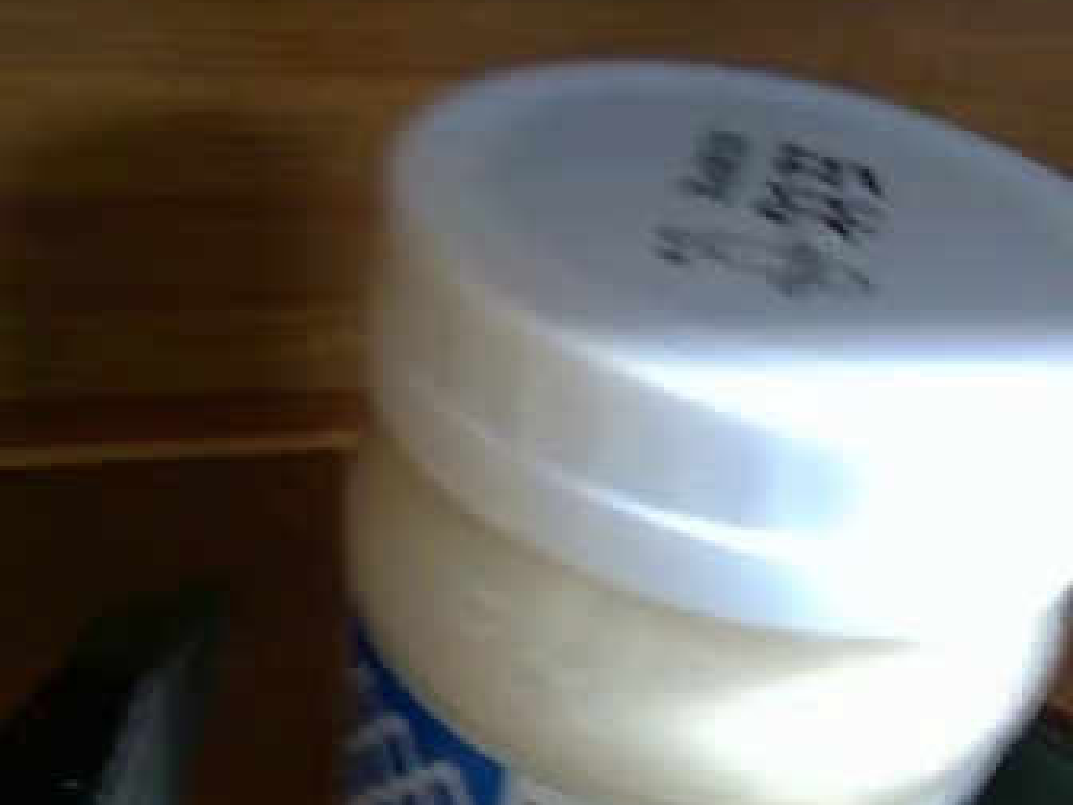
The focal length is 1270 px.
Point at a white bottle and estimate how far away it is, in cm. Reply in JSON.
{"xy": [777, 391], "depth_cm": 6.7}
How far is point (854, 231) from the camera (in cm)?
8.4
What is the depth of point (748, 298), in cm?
7.4
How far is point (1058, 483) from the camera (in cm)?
7.4
